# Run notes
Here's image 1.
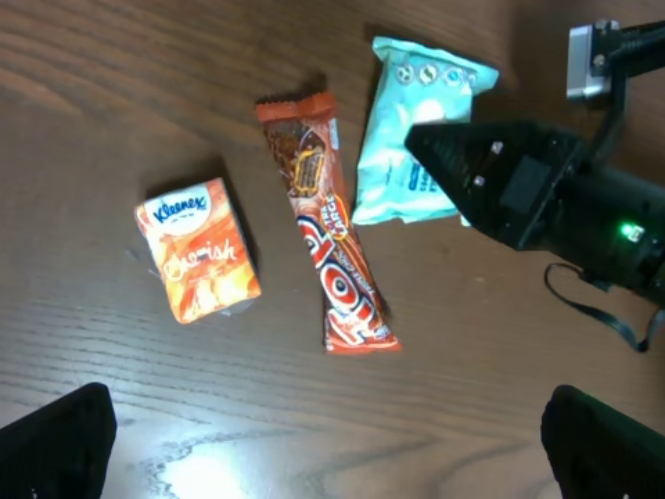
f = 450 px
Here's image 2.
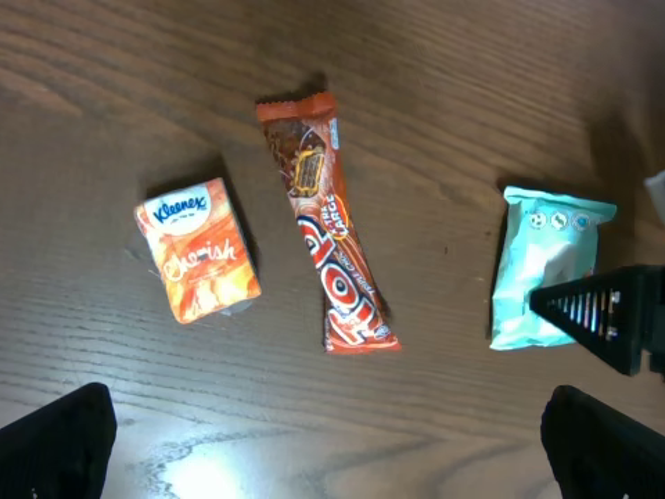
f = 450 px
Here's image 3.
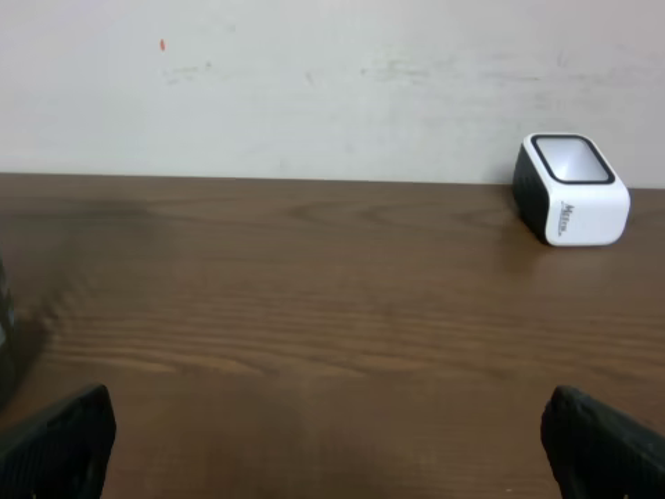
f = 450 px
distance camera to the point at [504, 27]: 52.1 centimeters
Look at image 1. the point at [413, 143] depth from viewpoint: 29.2 centimeters
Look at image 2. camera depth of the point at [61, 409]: 7.8 centimeters
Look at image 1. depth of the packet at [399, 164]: 29.8 centimeters
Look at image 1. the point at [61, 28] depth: 25.8 centimeters
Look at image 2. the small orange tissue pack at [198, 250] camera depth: 25.7 centimeters
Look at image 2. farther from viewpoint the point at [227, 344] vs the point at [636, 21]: the point at [636, 21]
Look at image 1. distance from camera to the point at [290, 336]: 30.9 centimeters
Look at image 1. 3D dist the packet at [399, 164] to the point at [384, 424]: 19.0 centimeters
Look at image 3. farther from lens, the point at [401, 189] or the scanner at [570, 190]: the point at [401, 189]
